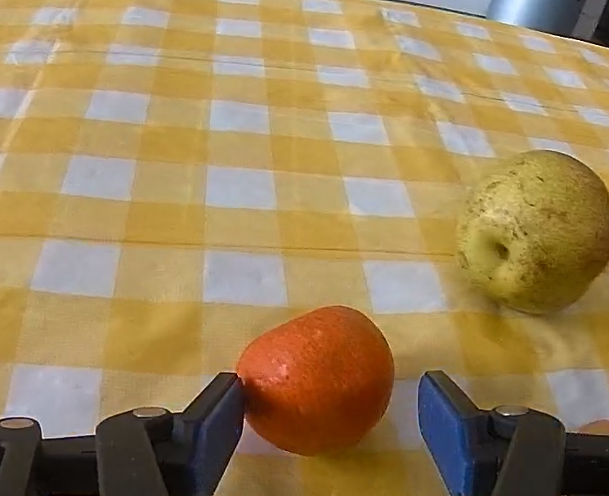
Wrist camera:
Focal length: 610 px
* **the spot at pixel <400, 296> camera range:** 231 mm
* **distance camera to the spot at pixel <68, 101>:** 288 mm
* **the spot at pixel <239, 160> distance from lens:** 276 mm
